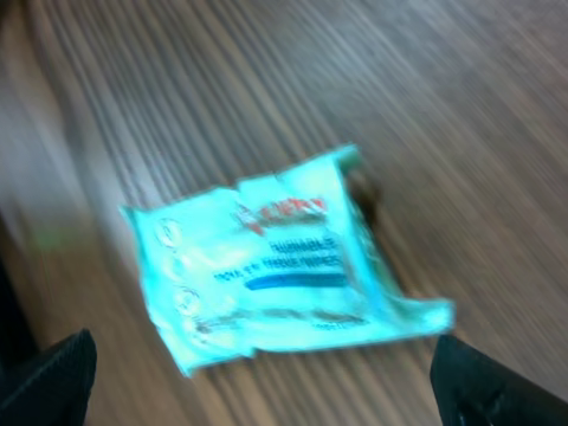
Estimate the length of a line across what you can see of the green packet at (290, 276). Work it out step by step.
Actual size ~ 7.0 cm
Edge pixels: (263, 176), (311, 349)
Apparent size = sqrt((311 - 263)**2 + (349 - 176)**2) = 180 px
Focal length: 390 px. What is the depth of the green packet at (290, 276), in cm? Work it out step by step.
Distance from the camera = focal length * actual size / apparent size = 390 * 7.0 / 180 = 15.2 cm
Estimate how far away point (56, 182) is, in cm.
23.9
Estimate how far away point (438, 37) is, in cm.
15.1
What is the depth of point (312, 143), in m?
0.17
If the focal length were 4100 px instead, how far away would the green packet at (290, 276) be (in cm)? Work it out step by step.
Distance from the camera = focal length * actual size / apparent size = 4100 * 7.0 / 180 = 159.4 cm
